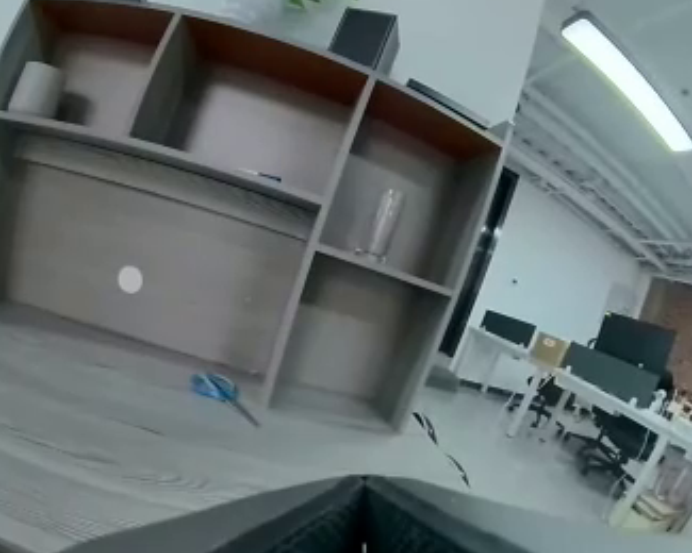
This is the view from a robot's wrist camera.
From the viewpoint of this photo, the point at [322, 349] is 24.8 in away.
The z-distance from the camera to the point at [120, 235] is 21.0 in.
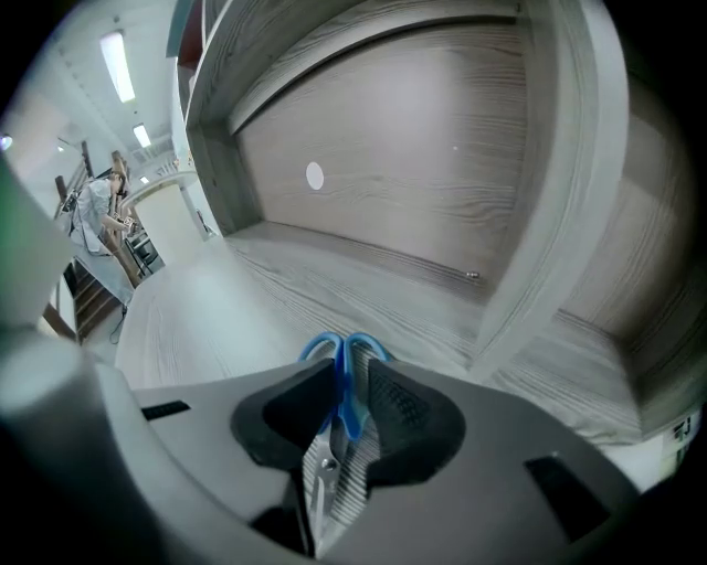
From the viewpoint of this photo, the point at [309, 274] is 8.7 in away.
The z-distance from the camera to the point at [274, 344] is 5.5 in.
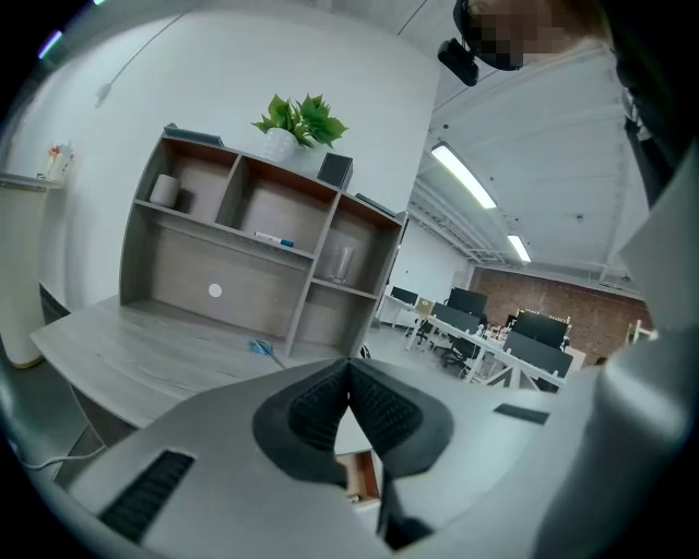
From the viewpoint of this photo, the point at [423, 341] is 140.4 in away.
The z-distance from the camera to the point at [287, 312] is 23.7 in.
